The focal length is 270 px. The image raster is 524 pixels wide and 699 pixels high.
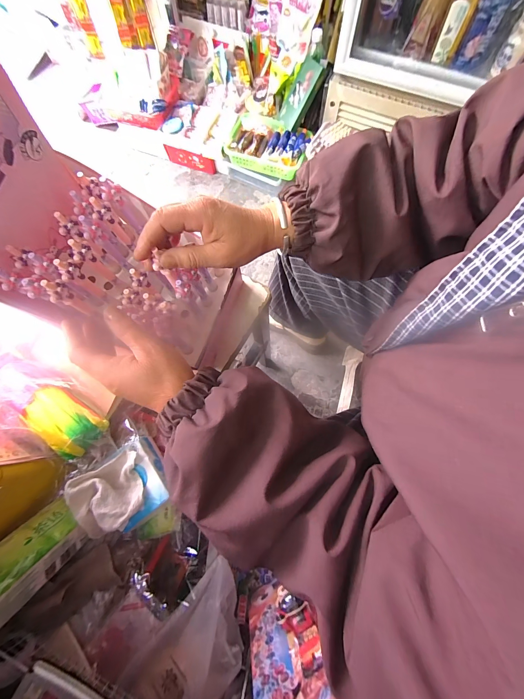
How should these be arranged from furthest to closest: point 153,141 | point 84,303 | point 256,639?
point 153,141, point 256,639, point 84,303

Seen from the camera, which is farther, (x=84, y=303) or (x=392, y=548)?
(x=84, y=303)

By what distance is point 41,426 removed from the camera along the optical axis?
399 millimetres

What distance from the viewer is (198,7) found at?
961 millimetres

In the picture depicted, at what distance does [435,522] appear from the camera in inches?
5.71

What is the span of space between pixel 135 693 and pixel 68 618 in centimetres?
13.9

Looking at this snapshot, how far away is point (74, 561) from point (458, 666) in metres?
0.504

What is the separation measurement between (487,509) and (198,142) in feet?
4.028

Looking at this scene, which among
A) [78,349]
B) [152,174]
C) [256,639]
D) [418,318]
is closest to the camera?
[418,318]

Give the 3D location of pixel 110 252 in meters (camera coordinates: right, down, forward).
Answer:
(-0.192, -0.124, 0.345)

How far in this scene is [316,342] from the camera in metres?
0.791

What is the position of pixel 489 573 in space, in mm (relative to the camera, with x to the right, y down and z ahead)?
(99, 97, 118)

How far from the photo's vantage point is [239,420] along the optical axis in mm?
228

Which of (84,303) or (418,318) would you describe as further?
(84,303)

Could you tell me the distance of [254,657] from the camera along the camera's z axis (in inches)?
14.49

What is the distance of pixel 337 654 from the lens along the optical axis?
191mm

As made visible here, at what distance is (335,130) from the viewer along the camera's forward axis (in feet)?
2.887

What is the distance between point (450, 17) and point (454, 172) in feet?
2.900

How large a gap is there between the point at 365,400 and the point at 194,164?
3.804 feet

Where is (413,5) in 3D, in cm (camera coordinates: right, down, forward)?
(41.5, -94.2, 74.6)

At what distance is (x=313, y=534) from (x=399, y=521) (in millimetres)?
63

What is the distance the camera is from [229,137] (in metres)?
0.969

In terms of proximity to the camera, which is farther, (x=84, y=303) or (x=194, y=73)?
(x=194, y=73)
